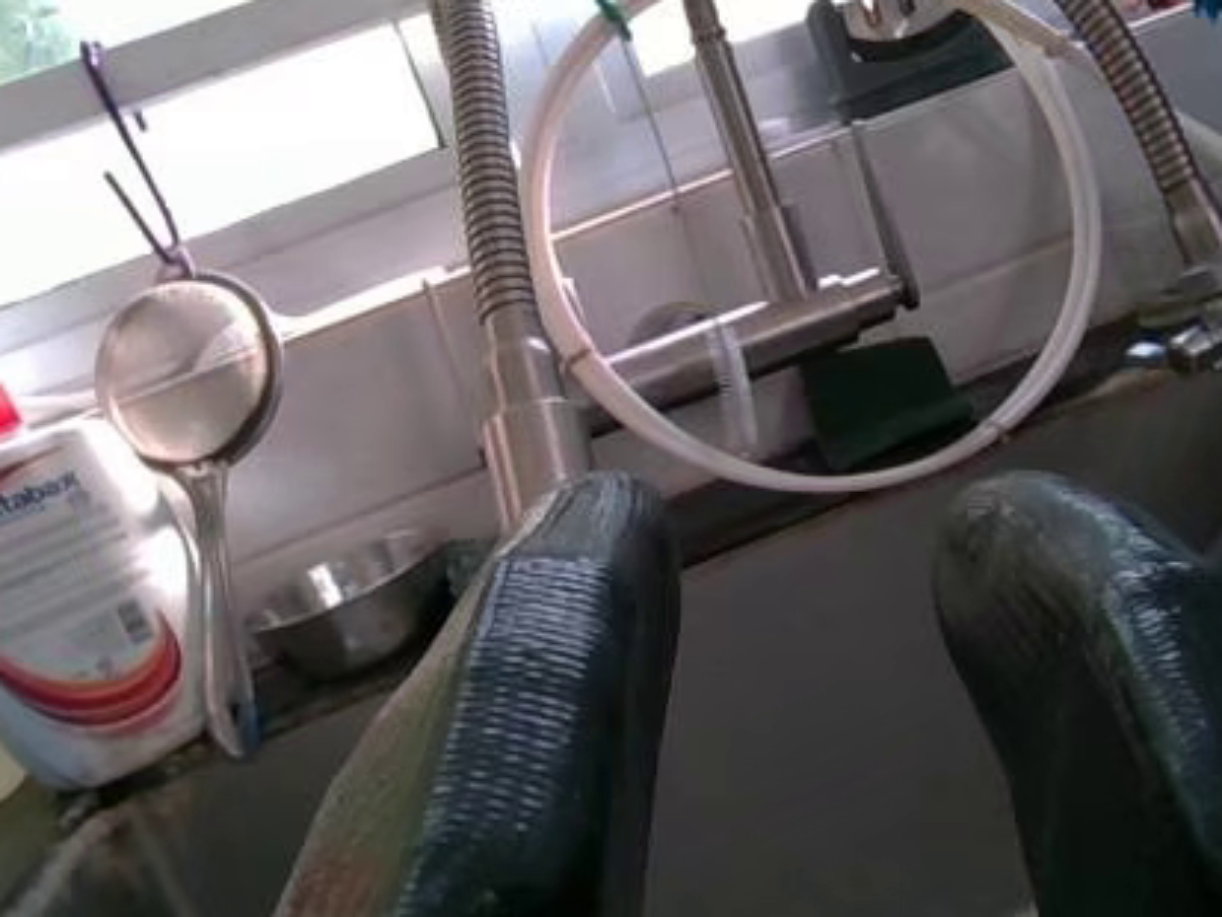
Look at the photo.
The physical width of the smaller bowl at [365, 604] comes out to 0.08m.
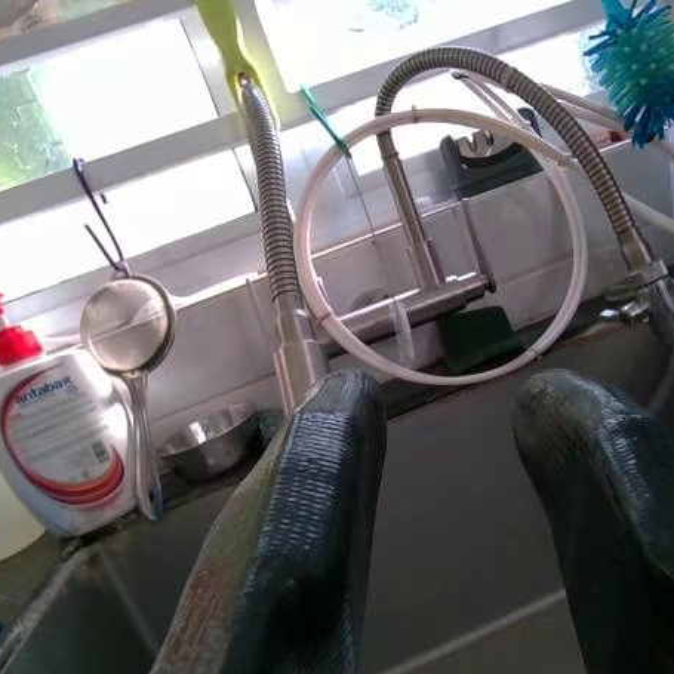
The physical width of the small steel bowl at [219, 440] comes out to 0.07m.
